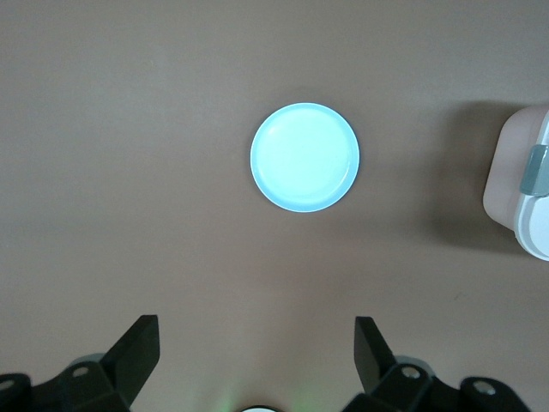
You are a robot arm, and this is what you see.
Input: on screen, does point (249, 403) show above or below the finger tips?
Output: Below
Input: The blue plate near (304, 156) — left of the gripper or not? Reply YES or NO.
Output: NO
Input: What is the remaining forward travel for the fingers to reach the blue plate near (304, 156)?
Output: Around 0.428 m
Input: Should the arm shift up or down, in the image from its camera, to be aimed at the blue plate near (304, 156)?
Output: Up
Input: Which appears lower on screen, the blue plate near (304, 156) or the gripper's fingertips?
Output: The gripper's fingertips
